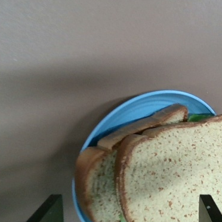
Q1. Looking down from my wrist, is the sandwich at (x=177, y=175) off to my left?
A1. No

Q2. Project the fingertip-to-blue plate at (x=132, y=109) vector onto the approach axis: how long is it? A rough figure will do.
A2. 9 cm

Q3. Are you pointing at the blue plate at (x=132, y=109) closely enough that the miss is under 2.4 cm?
A3. No

